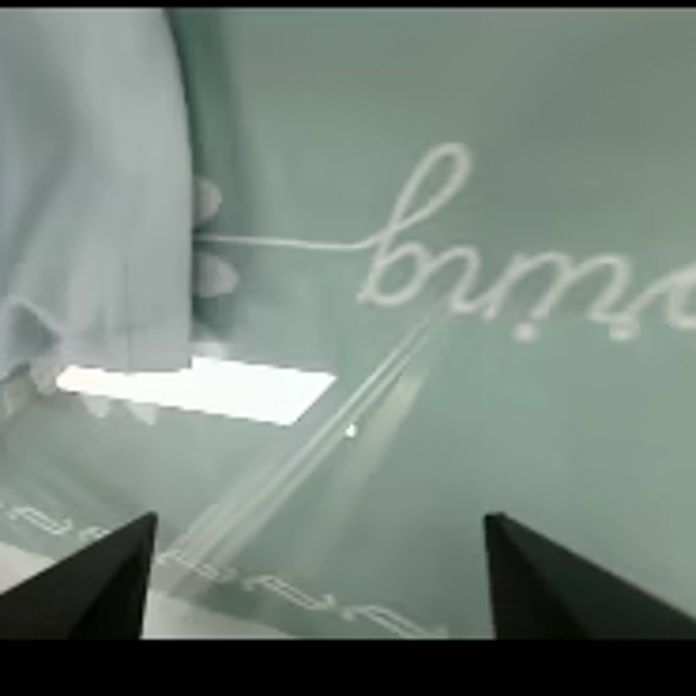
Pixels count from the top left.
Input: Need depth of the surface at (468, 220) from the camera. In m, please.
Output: 0.197 m, roughly.
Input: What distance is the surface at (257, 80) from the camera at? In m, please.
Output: I'd say 0.204 m.
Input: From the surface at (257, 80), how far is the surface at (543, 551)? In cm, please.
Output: The distance is about 12.4 cm.
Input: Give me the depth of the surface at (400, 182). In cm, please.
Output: The camera is 20.1 cm from the surface at (400, 182).
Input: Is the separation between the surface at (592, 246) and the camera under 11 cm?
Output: No
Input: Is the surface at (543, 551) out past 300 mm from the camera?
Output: No
